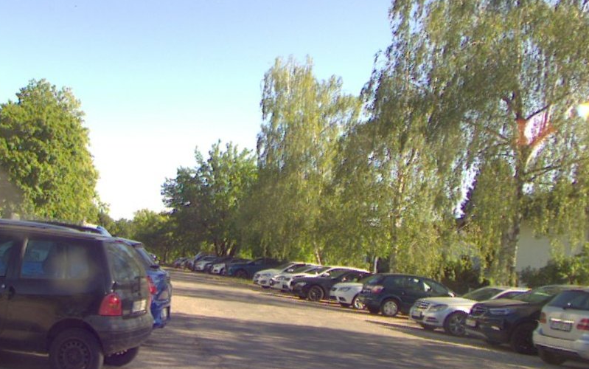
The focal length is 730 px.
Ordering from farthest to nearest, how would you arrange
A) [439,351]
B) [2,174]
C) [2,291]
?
[2,174] → [439,351] → [2,291]

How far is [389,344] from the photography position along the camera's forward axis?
14.1 metres

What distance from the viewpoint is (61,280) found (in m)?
8.20

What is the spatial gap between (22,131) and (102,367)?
200ft

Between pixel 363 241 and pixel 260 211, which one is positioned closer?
pixel 363 241

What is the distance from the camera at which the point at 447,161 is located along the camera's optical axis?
92.5 feet

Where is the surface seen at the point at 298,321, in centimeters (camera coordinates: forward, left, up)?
(1722, -7, -309)

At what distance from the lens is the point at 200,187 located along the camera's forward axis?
72.0 meters

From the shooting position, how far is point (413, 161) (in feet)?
125

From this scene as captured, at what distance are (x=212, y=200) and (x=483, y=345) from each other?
51.9 m

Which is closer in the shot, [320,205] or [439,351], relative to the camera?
[439,351]

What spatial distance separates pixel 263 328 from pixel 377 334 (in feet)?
9.73

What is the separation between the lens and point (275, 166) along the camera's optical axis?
45.7 meters

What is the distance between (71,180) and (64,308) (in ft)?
217

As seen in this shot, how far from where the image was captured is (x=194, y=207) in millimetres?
72987

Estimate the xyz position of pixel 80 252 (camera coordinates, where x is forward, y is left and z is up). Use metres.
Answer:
(7.08, 2.14, -0.64)

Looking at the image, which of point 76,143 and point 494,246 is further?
point 76,143

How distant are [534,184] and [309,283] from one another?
8664 mm

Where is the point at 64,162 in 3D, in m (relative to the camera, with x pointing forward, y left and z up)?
(65.41, 21.19, 2.13)

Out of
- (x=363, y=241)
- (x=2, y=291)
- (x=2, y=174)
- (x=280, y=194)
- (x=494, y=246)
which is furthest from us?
(x=2, y=174)

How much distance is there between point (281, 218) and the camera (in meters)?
44.6

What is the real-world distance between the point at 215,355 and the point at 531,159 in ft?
67.4

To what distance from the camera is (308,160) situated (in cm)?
4530
